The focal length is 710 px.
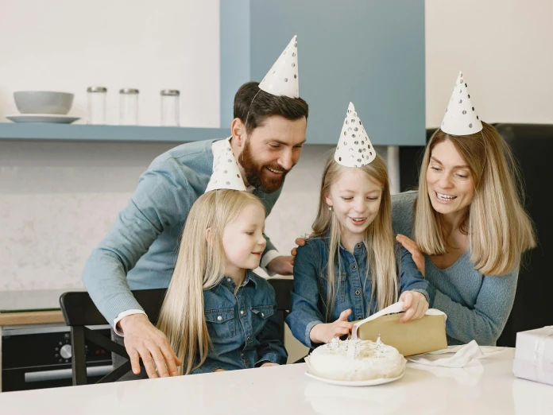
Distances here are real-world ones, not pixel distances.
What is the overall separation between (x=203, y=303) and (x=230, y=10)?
1.36m

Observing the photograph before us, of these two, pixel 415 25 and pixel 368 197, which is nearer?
pixel 368 197

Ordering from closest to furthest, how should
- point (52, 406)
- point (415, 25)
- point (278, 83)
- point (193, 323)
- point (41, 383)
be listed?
point (52, 406) → point (193, 323) → point (278, 83) → point (41, 383) → point (415, 25)

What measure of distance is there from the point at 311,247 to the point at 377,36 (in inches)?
43.6

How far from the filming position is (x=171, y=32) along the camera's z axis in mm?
2647

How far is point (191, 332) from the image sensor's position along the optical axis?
4.94 feet

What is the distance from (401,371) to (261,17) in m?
1.52

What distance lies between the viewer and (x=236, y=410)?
103 cm

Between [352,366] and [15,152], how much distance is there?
1.76 meters

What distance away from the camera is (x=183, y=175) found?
1785mm

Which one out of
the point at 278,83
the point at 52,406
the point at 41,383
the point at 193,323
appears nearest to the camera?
the point at 52,406

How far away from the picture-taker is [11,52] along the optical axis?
2.44 m

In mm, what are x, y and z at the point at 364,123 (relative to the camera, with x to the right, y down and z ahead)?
(317, -303, 2549)

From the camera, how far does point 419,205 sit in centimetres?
174

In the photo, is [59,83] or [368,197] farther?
[59,83]

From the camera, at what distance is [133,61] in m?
2.60

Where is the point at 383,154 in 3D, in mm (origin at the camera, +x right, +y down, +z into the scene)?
(445, -220, 2942)

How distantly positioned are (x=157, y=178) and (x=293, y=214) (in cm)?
114

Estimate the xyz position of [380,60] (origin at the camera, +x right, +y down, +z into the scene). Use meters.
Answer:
(0.38, -0.53, 2.54)

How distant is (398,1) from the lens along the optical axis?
2.56 meters

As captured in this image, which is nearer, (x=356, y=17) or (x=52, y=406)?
(x=52, y=406)

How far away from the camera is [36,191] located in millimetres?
2514

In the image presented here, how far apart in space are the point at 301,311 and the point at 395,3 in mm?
1407
